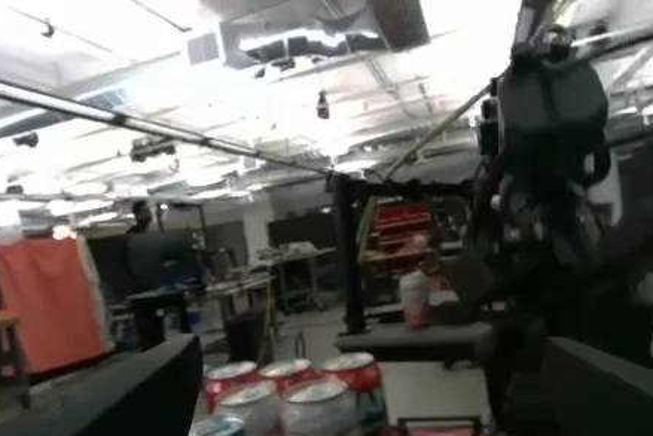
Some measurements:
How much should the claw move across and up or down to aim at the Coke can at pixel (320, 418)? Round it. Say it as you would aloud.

two centimetres to the left, eighteen centimetres down

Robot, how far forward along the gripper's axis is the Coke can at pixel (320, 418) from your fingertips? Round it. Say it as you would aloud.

twenty-two centimetres

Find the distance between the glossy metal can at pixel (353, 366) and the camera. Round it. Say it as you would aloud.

forty-seven centimetres

